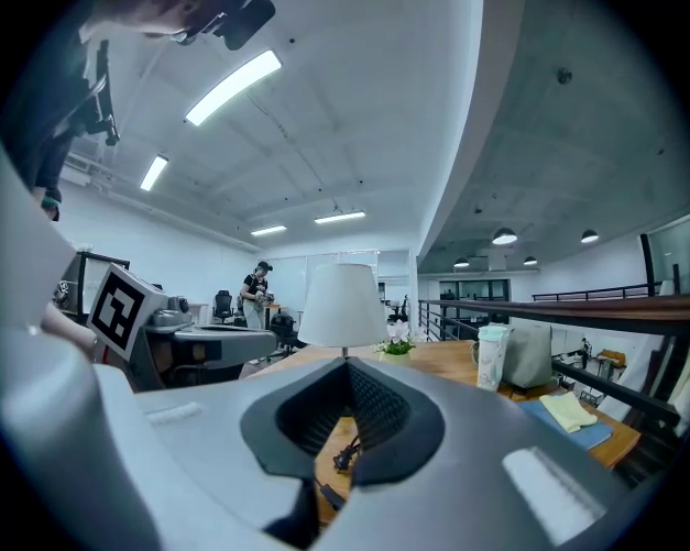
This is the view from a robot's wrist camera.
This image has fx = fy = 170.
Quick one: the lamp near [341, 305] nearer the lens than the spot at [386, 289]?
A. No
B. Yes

B. Yes

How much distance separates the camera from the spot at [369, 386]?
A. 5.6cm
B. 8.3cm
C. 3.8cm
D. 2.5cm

B. 8.3cm

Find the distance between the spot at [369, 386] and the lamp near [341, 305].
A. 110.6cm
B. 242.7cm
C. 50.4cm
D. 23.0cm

D. 23.0cm

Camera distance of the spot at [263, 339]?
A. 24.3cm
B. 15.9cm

B. 15.9cm

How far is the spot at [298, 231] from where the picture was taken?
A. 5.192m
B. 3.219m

A. 5.192m

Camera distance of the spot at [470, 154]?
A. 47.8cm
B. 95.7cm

B. 95.7cm

